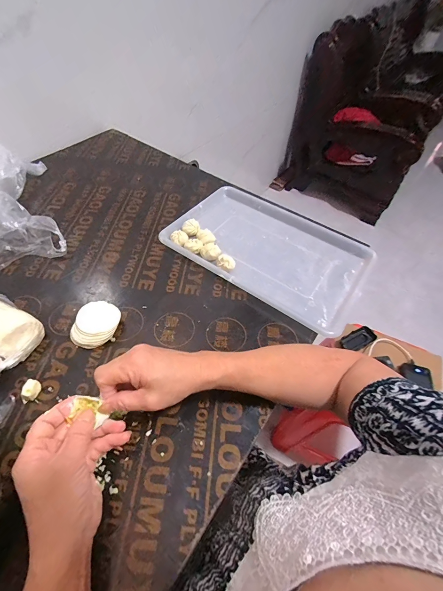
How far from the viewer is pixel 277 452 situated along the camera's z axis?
1001 mm

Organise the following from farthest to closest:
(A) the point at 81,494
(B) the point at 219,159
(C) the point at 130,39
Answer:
1. (B) the point at 219,159
2. (C) the point at 130,39
3. (A) the point at 81,494

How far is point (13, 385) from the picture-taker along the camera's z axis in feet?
1.225

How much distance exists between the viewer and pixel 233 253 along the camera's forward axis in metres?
0.547

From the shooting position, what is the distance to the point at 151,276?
1.644 feet

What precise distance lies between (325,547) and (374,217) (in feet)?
6.070

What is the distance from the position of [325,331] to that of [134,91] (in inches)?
78.53

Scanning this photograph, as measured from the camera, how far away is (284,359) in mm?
350

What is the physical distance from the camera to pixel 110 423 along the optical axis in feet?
1.030

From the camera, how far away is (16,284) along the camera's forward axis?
18.56 inches

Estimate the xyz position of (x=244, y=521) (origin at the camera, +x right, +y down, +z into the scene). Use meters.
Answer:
(0.023, 0.227, 0.282)

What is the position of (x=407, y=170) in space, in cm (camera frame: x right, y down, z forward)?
(97.5, -65.7, 146.7)

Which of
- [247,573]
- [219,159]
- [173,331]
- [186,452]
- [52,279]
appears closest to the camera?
[247,573]

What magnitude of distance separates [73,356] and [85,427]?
147 millimetres

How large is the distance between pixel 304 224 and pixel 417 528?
1.650 feet

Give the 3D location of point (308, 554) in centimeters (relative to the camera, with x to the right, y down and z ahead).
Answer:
(6.3, 18.6, 20.2)

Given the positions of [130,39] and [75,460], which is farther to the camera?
[130,39]

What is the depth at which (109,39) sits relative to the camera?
1558mm

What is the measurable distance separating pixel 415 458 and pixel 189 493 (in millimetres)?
230

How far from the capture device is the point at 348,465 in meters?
0.265

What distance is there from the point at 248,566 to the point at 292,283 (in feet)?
1.251

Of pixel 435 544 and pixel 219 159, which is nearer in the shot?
pixel 435 544

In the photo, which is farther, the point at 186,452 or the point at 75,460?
the point at 186,452
